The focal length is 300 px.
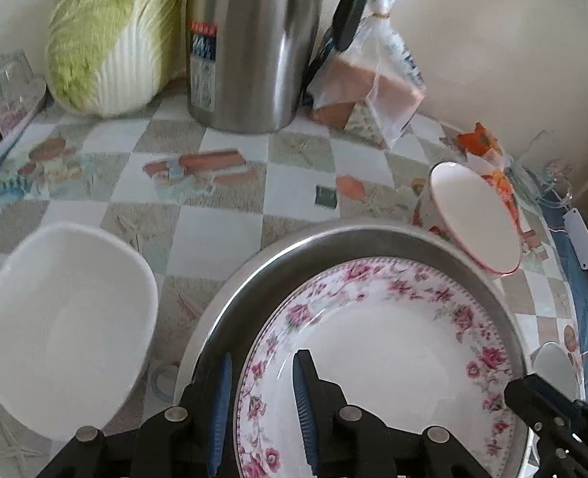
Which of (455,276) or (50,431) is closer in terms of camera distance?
(50,431)

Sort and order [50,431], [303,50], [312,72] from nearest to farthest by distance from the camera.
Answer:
[50,431]
[303,50]
[312,72]

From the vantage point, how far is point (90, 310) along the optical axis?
0.538 ft

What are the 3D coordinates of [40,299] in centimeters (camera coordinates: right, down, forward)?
(-16.2, 3.3, 13.4)

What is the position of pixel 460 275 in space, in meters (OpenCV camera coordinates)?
(0.116, 0.021, 0.180)

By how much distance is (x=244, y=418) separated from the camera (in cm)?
11.3

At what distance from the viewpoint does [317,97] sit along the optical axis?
0.291 metres

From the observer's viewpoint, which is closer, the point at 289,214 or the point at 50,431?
the point at 50,431

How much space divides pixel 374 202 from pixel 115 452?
27.3 centimetres

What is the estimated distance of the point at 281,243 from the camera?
0.534ft

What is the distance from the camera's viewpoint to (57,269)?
0.459 ft

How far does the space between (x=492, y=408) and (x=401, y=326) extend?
93 mm

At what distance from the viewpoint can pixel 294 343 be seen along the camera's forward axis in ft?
0.498

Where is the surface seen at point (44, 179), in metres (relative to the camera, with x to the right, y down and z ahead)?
(-0.245, -0.073, 0.213)

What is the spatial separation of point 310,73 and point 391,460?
323 mm

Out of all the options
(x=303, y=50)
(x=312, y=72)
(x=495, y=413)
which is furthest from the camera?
(x=312, y=72)

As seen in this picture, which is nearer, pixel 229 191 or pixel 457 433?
pixel 457 433

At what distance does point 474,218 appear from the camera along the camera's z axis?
0.264m

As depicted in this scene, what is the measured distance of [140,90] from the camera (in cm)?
24.9

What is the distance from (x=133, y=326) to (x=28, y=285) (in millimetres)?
78

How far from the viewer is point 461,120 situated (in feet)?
1.405

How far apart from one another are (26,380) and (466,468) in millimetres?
209

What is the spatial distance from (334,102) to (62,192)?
0.938 ft
